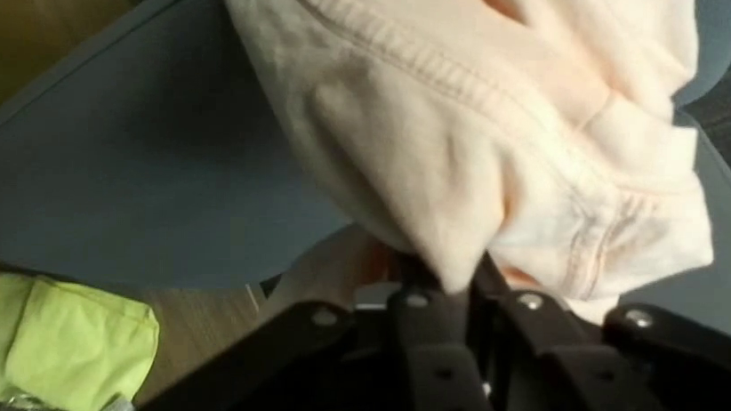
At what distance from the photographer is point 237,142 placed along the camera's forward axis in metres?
0.330

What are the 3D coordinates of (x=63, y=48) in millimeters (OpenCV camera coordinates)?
(-314, -163, 652)

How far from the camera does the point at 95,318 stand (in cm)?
70.4

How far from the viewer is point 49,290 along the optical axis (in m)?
0.697

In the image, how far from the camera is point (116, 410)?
2.257 ft

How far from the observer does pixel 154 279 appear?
440 millimetres

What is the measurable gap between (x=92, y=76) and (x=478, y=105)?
0.712 feet

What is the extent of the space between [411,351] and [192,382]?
3.5 cm

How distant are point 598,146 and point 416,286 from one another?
0.174 feet

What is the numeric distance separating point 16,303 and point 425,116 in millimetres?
717

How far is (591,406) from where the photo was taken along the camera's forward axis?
0.094m

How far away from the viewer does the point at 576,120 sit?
14.9cm

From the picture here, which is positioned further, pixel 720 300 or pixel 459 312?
pixel 720 300

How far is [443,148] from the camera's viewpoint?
140mm

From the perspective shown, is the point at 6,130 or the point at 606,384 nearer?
the point at 606,384

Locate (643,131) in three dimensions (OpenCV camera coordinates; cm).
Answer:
(6.3, -1.7, 15.3)

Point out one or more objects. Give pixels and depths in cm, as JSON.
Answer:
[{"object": "bright yellow cloth", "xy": [76, 342], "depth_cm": 70.3}]

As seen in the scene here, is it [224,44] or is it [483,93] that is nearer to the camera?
[483,93]
